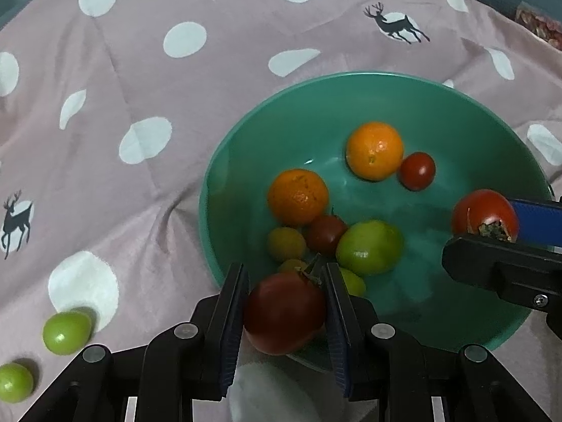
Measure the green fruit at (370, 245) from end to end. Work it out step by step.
Physical size ≈ 3.7 cm
Endpoints: (356, 274), (384, 221)
Size in pixels = √((384 - 356)² + (274 - 221)²) = 60 px
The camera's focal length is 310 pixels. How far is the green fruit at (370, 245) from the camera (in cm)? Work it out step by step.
Depth = focal length × physical size / size in pixels = 310 × 3.7 / 60 = 19.1 cm
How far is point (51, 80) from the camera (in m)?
0.372
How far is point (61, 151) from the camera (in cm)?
33.0
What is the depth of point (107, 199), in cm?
27.4
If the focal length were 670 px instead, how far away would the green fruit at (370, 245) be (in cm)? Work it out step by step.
Depth = focal length × physical size / size in pixels = 670 × 3.7 / 60 = 41.3 cm
